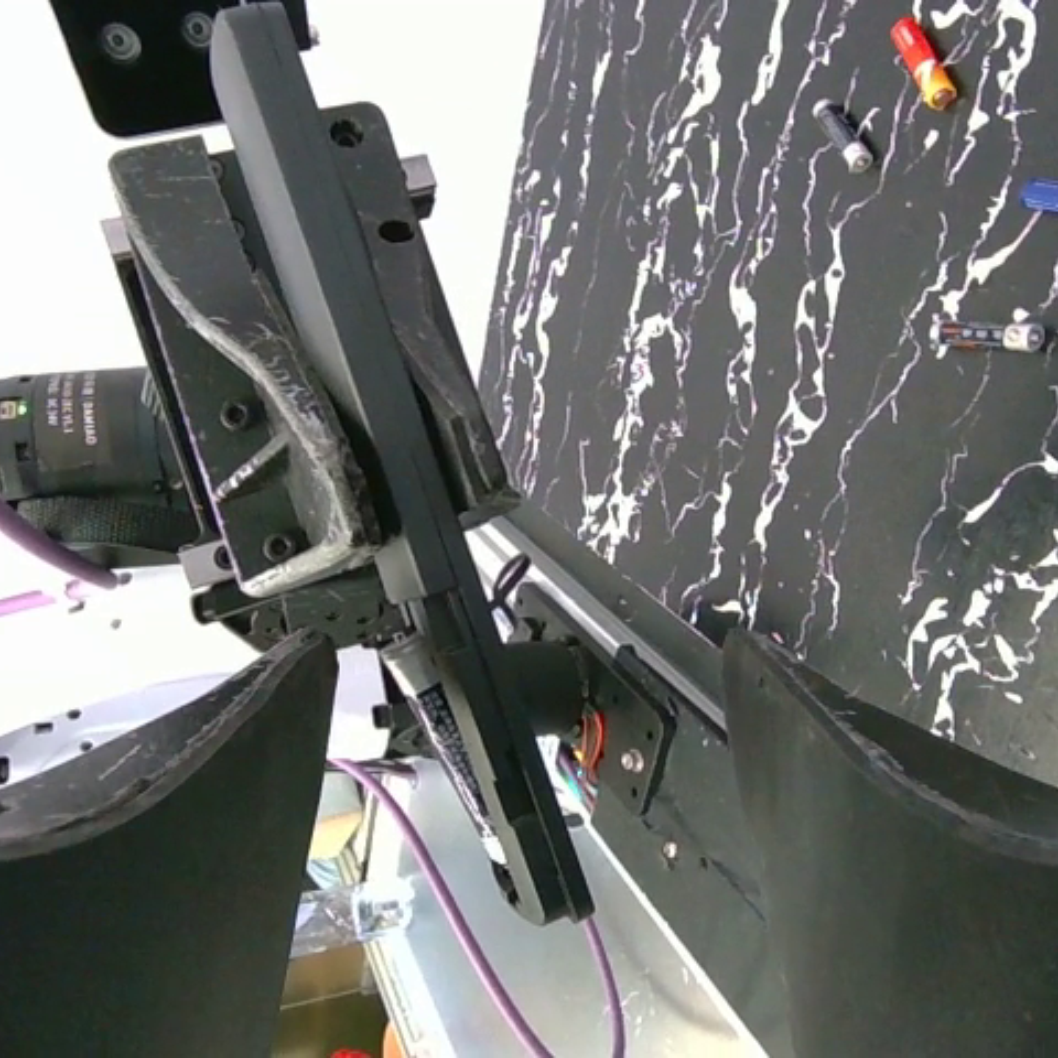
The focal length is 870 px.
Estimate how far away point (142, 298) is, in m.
0.202
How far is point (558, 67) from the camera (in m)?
0.635
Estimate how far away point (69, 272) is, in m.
0.623
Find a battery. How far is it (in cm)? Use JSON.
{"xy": [1026, 336], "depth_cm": 30.7}
